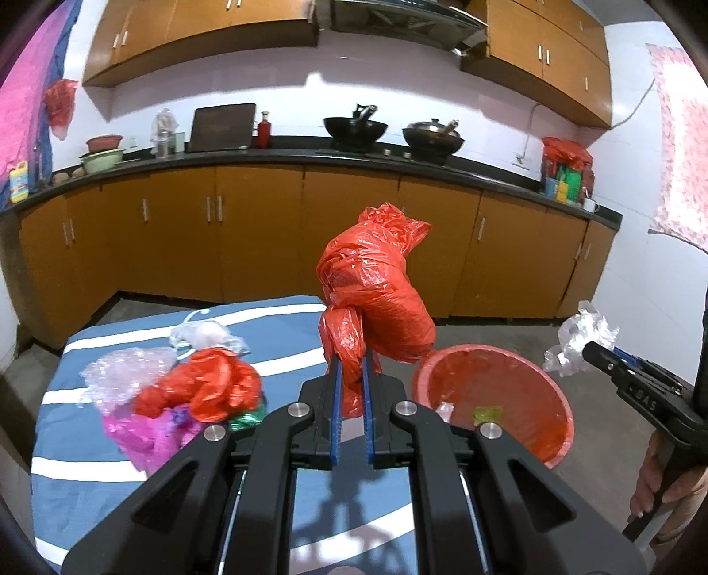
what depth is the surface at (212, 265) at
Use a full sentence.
Seen from the camera, the surface at (212, 265) lies at a depth of 1147 mm.
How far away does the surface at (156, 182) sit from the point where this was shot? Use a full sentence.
Looking through the camera, the surface at (156, 182) is about 942 mm away.
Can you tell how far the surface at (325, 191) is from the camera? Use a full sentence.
Along the camera's viewing axis, the surface at (325, 191) is 1038 mm out.
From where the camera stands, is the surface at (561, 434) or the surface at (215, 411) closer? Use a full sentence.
Between the surface at (561, 434) and the surface at (215, 411), the lens is nearest to the surface at (215, 411).
